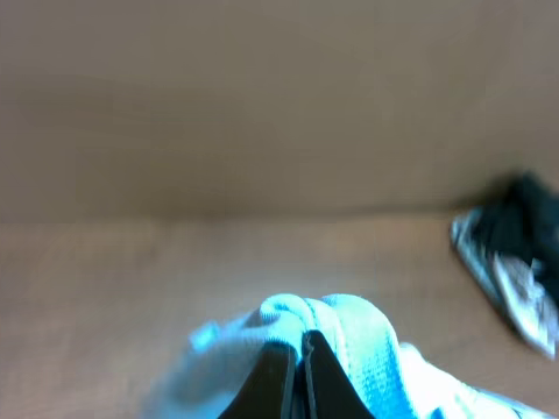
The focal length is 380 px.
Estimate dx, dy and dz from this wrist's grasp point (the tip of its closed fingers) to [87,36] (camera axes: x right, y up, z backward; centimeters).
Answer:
(-17.0, 18.4, -24.1)

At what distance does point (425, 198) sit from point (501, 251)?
0.17m

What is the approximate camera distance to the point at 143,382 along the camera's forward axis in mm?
507

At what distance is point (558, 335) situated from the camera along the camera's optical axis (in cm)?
59.5

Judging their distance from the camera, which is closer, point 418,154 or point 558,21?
point 558,21

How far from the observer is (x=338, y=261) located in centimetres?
66.2

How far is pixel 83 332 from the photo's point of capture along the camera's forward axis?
528 millimetres

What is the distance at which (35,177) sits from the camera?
0.51 meters

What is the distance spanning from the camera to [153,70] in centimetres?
37.6

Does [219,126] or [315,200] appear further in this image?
[315,200]

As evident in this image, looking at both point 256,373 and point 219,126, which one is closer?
point 256,373

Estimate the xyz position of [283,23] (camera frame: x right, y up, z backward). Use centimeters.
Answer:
(0.4, 17.1, -34.8)

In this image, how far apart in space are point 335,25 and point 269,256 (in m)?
0.39

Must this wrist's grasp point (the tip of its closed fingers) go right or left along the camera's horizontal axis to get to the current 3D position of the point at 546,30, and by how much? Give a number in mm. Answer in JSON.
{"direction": "right", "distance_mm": 292}

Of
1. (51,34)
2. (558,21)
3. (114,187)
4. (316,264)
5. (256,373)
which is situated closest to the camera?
(256,373)

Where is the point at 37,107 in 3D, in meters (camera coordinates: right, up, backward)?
(-0.248, 0.105, -0.401)

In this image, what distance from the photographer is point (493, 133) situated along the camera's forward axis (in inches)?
22.17

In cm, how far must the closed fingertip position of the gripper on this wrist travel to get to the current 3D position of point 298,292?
53.3

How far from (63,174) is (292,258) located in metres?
0.36

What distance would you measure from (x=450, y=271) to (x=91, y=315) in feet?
1.98

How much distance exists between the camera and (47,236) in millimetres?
595

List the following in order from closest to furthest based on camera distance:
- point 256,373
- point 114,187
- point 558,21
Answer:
point 256,373
point 558,21
point 114,187

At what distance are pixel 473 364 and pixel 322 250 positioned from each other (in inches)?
12.21

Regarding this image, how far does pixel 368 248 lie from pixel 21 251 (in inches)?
21.87

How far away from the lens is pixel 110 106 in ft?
1.35

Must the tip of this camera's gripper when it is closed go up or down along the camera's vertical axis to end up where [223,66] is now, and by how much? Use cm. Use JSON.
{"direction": "up", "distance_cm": 17.7}

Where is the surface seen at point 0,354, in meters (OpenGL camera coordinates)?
(-0.354, -0.185, -0.497)
